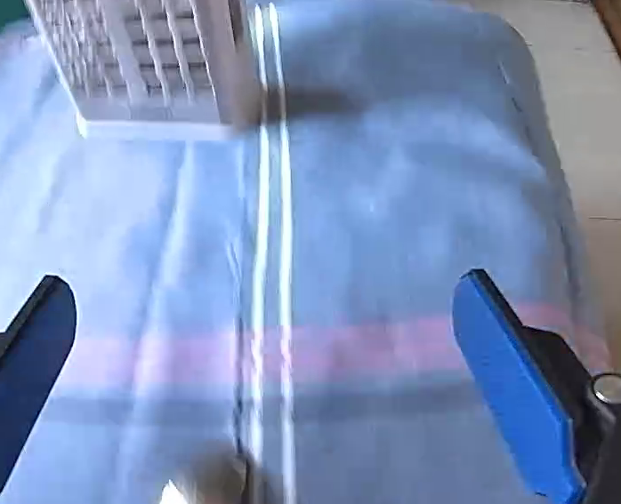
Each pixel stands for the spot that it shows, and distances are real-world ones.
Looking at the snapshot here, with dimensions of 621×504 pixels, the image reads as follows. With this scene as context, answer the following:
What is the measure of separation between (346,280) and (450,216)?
0.228 ft

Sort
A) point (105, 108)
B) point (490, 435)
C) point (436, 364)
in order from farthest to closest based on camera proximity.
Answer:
point (105, 108) > point (436, 364) > point (490, 435)

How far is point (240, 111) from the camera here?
0.347 metres

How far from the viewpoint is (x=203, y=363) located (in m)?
0.255

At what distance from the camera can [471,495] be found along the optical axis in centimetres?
20.3

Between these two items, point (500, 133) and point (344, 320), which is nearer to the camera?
point (344, 320)

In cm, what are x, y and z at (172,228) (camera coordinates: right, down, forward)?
(-8.0, -1.3, 31.1)

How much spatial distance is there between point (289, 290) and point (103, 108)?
197 mm

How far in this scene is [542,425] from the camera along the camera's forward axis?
0.077 m

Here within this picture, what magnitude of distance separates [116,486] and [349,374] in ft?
0.380

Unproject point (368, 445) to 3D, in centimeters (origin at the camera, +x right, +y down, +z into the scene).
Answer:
(2.5, 8.4, 22.4)

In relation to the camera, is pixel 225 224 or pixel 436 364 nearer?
pixel 436 364

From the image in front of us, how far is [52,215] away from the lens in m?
0.325

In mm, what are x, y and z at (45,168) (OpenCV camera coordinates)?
(-189, -54, 357)

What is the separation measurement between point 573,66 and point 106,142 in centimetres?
119.4

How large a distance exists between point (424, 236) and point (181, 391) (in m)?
0.147

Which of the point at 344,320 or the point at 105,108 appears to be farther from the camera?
the point at 105,108

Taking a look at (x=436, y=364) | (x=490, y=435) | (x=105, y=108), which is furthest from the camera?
(x=105, y=108)

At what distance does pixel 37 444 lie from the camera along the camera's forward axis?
230 millimetres

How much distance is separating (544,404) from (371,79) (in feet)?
1.098

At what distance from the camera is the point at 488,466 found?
210 millimetres

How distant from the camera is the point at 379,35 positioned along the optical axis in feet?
1.336

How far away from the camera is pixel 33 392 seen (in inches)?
3.47
